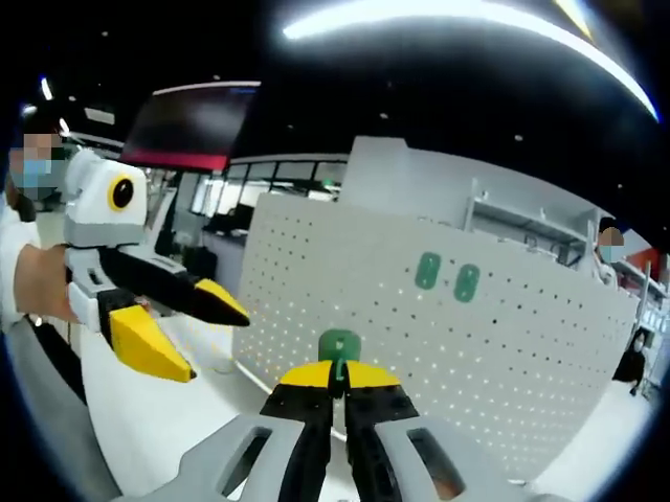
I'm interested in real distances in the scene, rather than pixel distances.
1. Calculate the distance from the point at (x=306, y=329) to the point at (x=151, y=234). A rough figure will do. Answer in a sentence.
It comes to 0.72 m.
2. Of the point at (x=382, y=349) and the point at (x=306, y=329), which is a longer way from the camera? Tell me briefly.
The point at (x=306, y=329), by depth.
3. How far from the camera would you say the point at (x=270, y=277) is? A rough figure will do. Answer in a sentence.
It's about 0.37 m away.
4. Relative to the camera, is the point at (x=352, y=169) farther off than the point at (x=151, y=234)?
yep
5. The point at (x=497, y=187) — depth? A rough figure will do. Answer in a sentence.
That's 2.19 m.
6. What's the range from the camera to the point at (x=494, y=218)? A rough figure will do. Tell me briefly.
Somewhere near 1.99 m.
